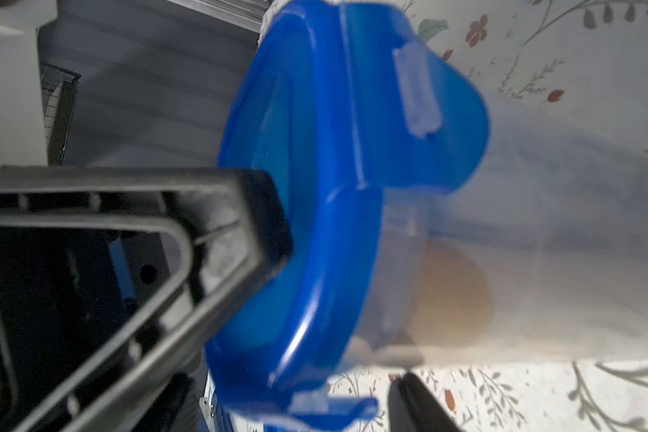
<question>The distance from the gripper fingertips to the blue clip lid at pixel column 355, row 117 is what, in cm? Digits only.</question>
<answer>6.9</answer>
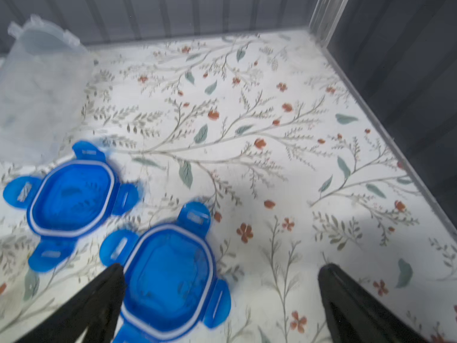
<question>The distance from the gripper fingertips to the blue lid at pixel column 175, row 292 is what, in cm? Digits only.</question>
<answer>11.2</answer>
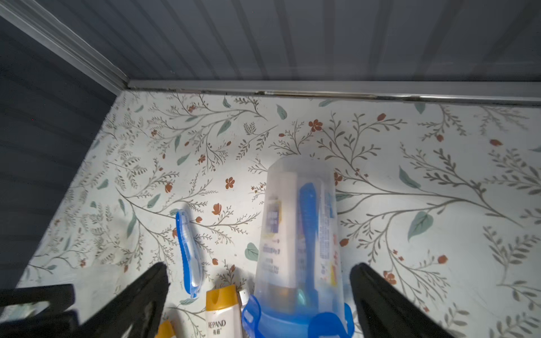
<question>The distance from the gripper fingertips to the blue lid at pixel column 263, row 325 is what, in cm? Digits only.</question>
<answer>8.1</answer>
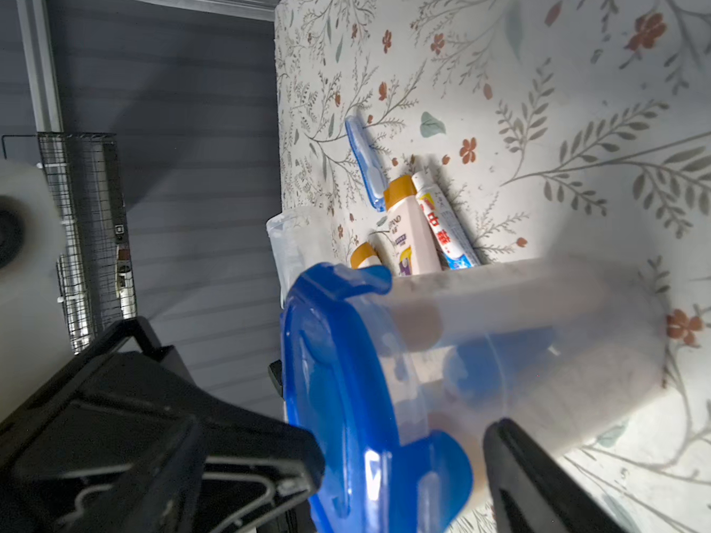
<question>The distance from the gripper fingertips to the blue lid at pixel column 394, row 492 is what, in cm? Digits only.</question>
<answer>1.5</answer>
